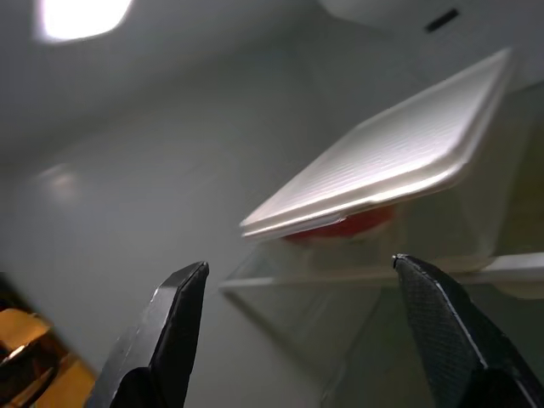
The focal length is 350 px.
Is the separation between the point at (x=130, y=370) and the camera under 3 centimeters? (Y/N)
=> N
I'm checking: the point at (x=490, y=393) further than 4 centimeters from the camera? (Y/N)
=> Y
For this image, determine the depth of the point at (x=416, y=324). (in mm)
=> 95 millimeters
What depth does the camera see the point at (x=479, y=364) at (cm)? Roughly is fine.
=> 7 centimeters
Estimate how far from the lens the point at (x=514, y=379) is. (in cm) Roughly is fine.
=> 6 centimeters
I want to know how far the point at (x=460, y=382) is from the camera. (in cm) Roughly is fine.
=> 7 centimeters
